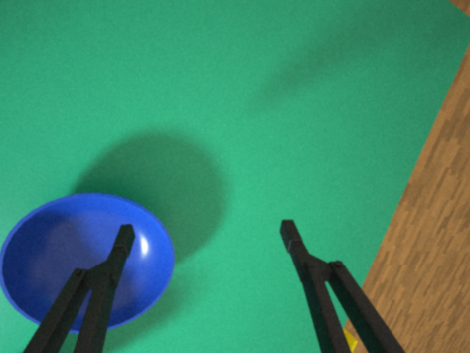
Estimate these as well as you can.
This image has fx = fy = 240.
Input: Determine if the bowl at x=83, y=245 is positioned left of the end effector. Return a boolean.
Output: true
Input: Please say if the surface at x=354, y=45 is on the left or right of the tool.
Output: right
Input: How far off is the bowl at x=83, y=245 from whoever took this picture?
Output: 24.9 centimeters
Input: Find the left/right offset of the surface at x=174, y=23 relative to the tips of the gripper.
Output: 2.7 centimeters to the left
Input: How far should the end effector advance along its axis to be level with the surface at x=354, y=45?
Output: 20.8 centimeters
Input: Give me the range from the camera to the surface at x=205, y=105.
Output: 24.9 centimeters
